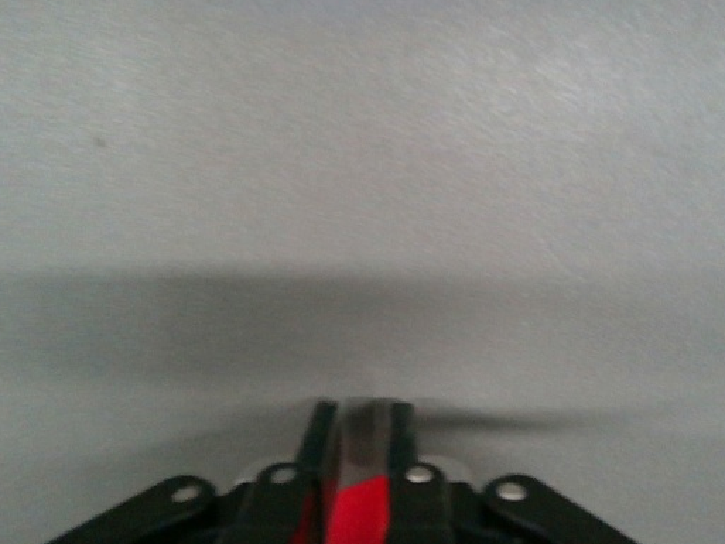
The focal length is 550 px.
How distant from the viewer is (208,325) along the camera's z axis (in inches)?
6.56

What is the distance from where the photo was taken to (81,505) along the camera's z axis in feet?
0.577

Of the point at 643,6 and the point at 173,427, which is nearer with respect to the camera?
the point at 643,6

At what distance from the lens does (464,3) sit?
0.495ft

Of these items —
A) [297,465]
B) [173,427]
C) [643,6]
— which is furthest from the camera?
[173,427]

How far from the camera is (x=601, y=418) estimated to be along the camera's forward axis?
16.6 cm

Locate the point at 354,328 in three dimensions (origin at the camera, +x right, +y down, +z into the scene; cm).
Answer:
(-0.2, 1.7, 16.5)

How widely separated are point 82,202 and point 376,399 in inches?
4.13

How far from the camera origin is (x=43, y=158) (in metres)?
0.162

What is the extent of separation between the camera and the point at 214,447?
17.2 cm

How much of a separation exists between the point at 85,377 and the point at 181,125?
8.2 centimetres

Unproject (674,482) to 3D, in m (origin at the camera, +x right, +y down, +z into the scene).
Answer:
(0.097, 0.066, 0.167)

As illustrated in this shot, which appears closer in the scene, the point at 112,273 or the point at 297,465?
the point at 297,465

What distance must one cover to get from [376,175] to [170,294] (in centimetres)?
7.1

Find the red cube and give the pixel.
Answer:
(354, 527)

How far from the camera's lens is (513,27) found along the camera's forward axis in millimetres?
151

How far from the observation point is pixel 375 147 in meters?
0.157

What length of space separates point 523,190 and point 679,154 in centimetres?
4.7
